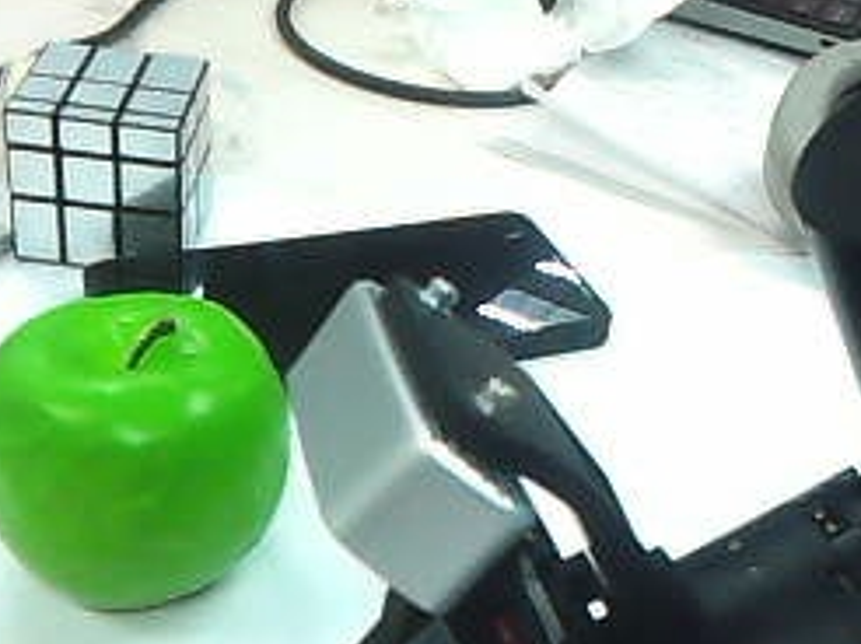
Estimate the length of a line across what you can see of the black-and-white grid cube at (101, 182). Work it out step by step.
Actual size ≈ 7.4 cm
Edges: (92, 259), (117, 51)
Size in the image = √((117 − 92)² + (259 − 51)²) = 209 px
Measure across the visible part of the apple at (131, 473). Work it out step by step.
Actual size ≈ 8.0 cm
Edges: (131, 295), (131, 607)
Size in the image = 607 − 295 = 312 px
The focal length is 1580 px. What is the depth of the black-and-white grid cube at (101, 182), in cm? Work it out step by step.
Distance = focal length × actual size / size in the image = 1580 × 7.4 / 209 = 55.9 cm
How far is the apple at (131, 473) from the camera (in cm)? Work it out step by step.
Distance = focal length × actual size / size in the image = 1580 × 8.0 / 312 = 40.5 cm
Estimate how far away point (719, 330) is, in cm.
57.1
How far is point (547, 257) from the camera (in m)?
0.575
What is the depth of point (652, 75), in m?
0.732
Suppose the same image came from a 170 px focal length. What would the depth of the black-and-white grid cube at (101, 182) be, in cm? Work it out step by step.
Distance = focal length × actual size / size in the image = 170 × 7.4 / 209 = 6.0 cm
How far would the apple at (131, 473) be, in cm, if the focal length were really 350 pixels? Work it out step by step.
Distance = focal length × actual size / size in the image = 350 × 8.0 / 312 = 9.0 cm
